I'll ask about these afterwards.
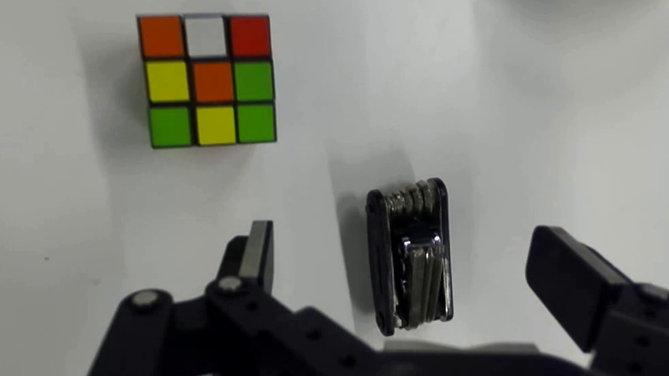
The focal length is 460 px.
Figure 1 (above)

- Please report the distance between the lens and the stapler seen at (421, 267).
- 9.9 inches
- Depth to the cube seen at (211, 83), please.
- 7.5 inches
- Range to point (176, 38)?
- 7.2 inches
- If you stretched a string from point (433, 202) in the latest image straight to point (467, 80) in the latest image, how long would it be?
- 3.1 inches
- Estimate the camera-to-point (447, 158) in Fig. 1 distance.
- 11.3 inches
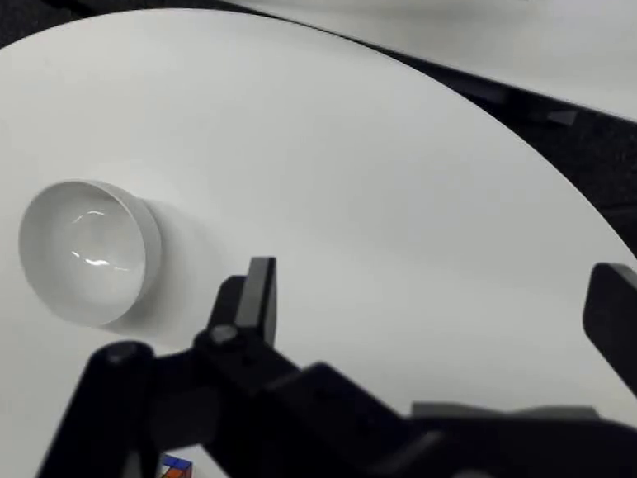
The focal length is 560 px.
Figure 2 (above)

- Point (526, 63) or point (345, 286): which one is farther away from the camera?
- point (345, 286)
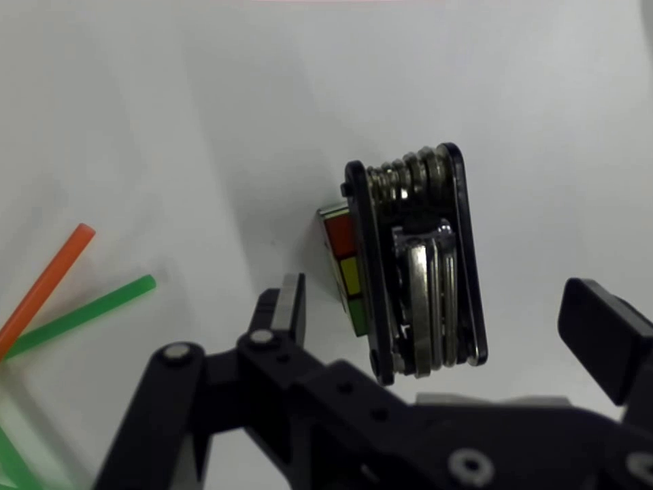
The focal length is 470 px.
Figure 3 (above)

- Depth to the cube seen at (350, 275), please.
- 7.6 inches
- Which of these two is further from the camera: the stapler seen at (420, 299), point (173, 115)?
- point (173, 115)
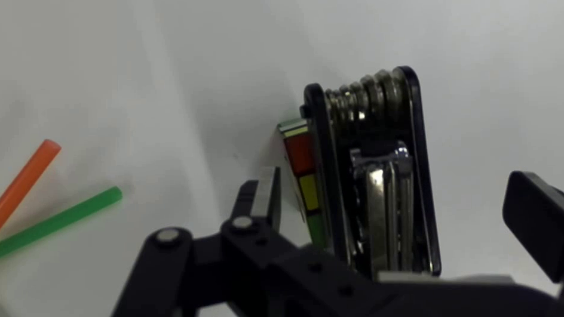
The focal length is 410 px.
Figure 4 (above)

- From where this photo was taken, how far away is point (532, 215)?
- 5.5 inches
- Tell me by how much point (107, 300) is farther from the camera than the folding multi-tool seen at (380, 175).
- 3.8 inches
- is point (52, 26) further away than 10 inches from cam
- no
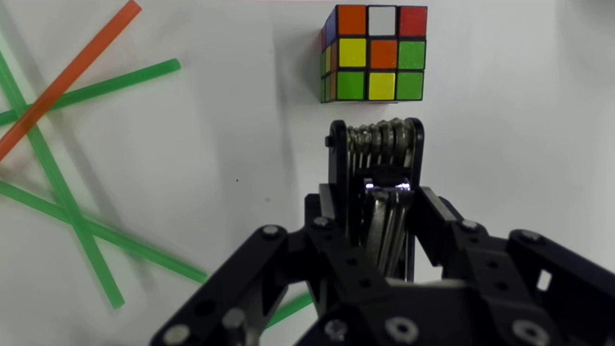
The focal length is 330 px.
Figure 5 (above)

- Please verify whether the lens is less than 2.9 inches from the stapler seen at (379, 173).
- no
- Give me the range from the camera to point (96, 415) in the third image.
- 9.8 inches
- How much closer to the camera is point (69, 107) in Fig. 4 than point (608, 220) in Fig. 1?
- 4.4 inches
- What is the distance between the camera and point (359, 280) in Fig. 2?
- 23.0 inches
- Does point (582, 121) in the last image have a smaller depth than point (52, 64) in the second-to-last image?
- no
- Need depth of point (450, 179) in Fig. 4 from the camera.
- 9.4 inches
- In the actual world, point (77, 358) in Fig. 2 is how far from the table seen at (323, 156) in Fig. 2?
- 15.9 inches
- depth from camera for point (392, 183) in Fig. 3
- 6.5 inches
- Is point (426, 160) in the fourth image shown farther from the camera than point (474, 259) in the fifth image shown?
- yes
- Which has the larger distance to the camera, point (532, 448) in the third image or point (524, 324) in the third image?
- point (524, 324) in the third image
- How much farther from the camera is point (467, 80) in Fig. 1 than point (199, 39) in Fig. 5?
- 2.2 inches
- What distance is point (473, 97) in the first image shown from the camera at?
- 11.2 inches
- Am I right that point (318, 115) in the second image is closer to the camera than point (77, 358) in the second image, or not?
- yes
